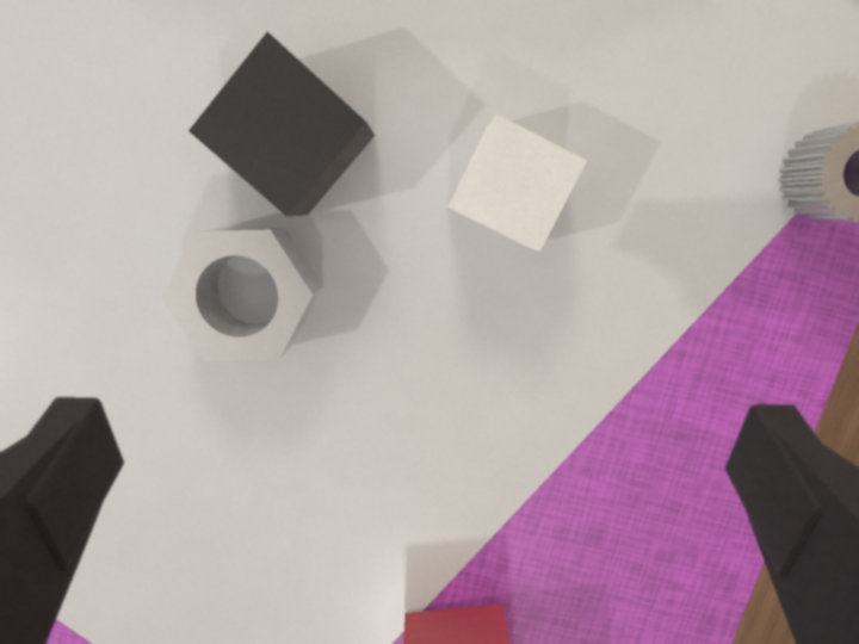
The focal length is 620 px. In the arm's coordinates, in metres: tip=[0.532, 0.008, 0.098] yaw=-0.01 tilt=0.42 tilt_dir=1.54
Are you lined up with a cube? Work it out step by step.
Cube: pixel (517, 183)
Going straight down, the gripper lands at: (423, 313)
Error right in the picture ~ 0.026 m
Error up in the picture ~ 0.041 m
Picture right, in the arm's axes = (cos(yaw), sin(yaw)) = (cos(-0.01), sin(-0.01)) = (1.000, -0.010)
Picture up, in the arm's axes = (-sin(yaw), cos(yaw)) = (0.010, 1.000)
Move = error right * picture right + error up * picture up = 0.026 * (1.000, -0.010) + 0.041 * (0.010, 1.000) = (0.026, 0.041) m
New position = tip + move = (0.532, 0.008) + (0.026, 0.041) = (0.558, 0.049) m
Distance to move = sqrt(0.026**2 + 0.041**2) = 0.049 m
Lined up (within 0.02 m)? 0.049 >= 0.02, so no
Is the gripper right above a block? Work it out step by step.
Block: pixel (282, 129)
Going straight down, the gripper lands at: (423, 313)
Error right in the picture ~ -0.038 m
Error up in the picture ~ 0.054 m
Picture right, in the arm's axes = (cos(yaw), sin(yaw)) = (cos(-0.01), sin(-0.01)) = (1.000, -0.010)
Picture up, in the arm's axes = (-sin(yaw), cos(yaw)) = (0.010, 1.000)
Move = error right * picture right + error up * picture up = -0.038 * (1.000, -0.010) + 0.054 * (0.010, 1.000) = (-0.037, 0.054) m
New position = tip + move = (0.532, 0.008) + (-0.037, 0.054) = (0.495, 0.062) m
Distance to move = sqrt((-0.037)**2 + 0.054**2) = 0.065 m
Lined up (within 0.02 m)? 0.065 >= 0.02, so no
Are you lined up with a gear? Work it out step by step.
Gear: pixel (823, 174)
Going straight down, the gripper lands at: (423, 313)
Error right in the picture ~ 0.115 m
Error up in the picture ~ 0.045 m
Picture right, in the arm's axes = (cos(yaw), sin(yaw)) = (cos(-0.01), sin(-0.01)) = (1.000, -0.010)
Picture up, in the arm's axes = (-sin(yaw), cos(yaw)) = (0.010, 1.000)
Move = error right * picture right + error up * picture up = 0.115 * (1.000, -0.010) + 0.045 * (0.010, 1.000) = (0.115, 0.044) m
New position = tip + move = (0.532, 0.008) + (0.115, 0.044) = (0.647, 0.052) m
Distance to move = sqrt(0.115**2 + 0.044**2) = 0.123 m
Lined up (within 0.02 m)? 0.123 >= 0.02, so no
